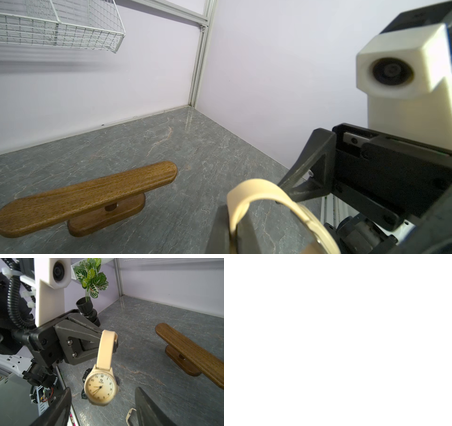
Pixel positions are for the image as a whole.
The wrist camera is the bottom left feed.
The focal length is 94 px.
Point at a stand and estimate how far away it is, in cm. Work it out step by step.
Pixel: (200, 356)
Edge pixels: (186, 373), (203, 348)
Apparent span = sqrt((203 - 186)^2 + (373 - 348)^2) = 30 px
Physical span ≈ 9.2 cm
Distance = focal length * physical span / apparent span = 94 * 9.2 / 30 = 28.8 cm
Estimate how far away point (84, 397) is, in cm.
36.4
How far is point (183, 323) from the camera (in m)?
0.460
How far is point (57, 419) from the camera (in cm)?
7.9
